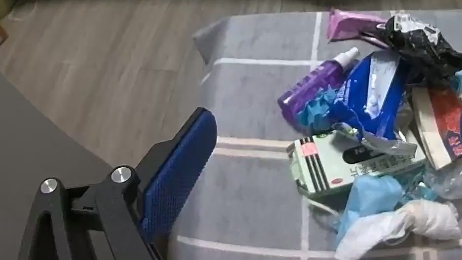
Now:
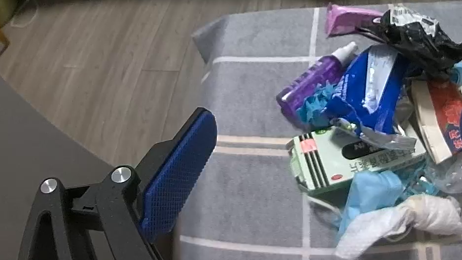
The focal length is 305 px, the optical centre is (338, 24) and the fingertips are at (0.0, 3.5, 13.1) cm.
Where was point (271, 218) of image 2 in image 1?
[270, 221]
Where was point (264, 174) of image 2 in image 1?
[263, 176]
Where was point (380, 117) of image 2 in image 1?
[382, 122]
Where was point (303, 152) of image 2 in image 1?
[304, 155]
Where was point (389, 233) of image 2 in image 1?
[388, 237]
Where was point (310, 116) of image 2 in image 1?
[311, 120]
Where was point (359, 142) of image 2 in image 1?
[359, 147]
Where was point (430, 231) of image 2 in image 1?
[428, 235]
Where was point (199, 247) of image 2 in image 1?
[198, 249]
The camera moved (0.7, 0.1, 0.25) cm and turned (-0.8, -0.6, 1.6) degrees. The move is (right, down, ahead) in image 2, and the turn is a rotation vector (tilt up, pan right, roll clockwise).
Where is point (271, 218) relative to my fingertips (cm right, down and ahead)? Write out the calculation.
In image 1: (270, 221)
Lens distortion: too large to triangulate
Depth by eye ≈ 26.0 cm
Right of the camera ≈ -6.8 cm
Down from the camera ≈ 19.7 cm
From the fingertips = (right, down, depth) - fingertips = (-6.8, 19.7, 26.0) - (0.0, 3.5, 13.1) = (-6.8, 16.2, 12.9) cm
Would closing now pinch that exact spot? no
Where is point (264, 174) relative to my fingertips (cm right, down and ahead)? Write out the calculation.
In image 1: (263, 176)
Lens distortion: too large to triangulate
Depth by eye ≈ 29.5 cm
Right of the camera ≈ -8.1 cm
Down from the camera ≈ 16.2 cm
From the fingertips = (right, down, depth) - fingertips = (-8.1, 16.2, 29.5) - (0.0, 3.5, 13.1) = (-8.1, 12.7, 16.4) cm
Would closing now pinch that exact spot? no
